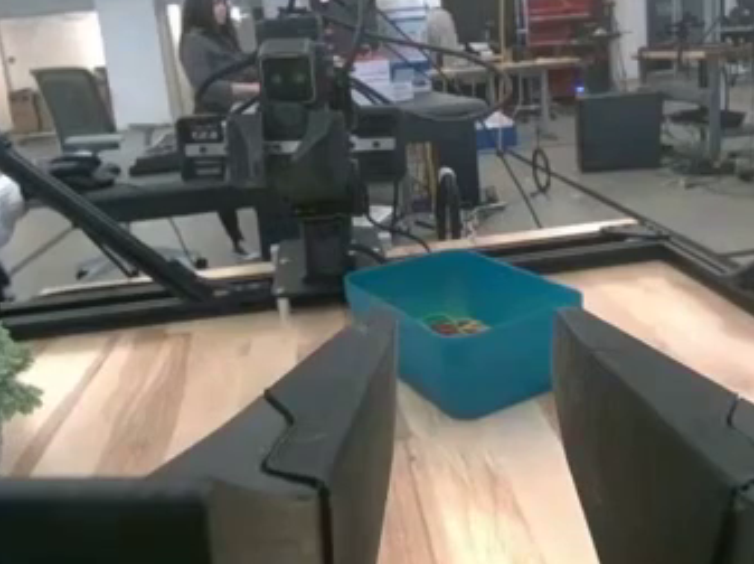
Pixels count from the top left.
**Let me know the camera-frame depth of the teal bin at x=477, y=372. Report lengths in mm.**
From where the picture was taken, the teal bin at x=477, y=372 is about 511 mm away.

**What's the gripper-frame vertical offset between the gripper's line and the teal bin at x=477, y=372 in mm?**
According to the wrist camera, the teal bin at x=477, y=372 sits relative to the claw's center line at 232 mm down.

